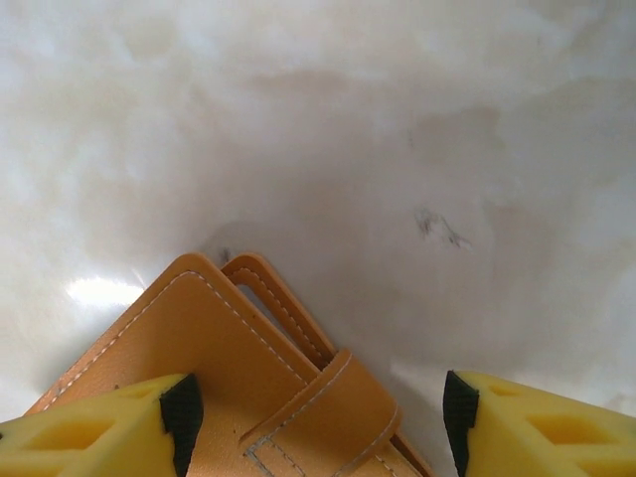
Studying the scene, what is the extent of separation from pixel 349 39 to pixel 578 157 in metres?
0.06

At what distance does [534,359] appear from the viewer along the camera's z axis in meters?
0.11

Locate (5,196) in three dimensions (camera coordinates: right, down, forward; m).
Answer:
(-0.079, -0.012, 0.098)

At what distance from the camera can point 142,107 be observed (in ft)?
0.30

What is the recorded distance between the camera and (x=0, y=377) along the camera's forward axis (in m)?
0.11

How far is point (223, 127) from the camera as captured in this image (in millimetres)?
93

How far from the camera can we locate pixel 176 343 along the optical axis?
9.2 cm

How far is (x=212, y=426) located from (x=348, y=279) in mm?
49

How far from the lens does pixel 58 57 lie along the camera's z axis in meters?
0.09

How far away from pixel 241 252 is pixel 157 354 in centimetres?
3.1

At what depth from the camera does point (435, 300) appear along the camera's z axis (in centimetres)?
10.3

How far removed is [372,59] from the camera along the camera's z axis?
0.290 ft

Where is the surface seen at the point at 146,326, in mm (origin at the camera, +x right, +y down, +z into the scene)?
(-40, 20, 92)

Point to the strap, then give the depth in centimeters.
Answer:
(323, 398), 9.1 centimeters

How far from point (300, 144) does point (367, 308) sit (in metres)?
0.04
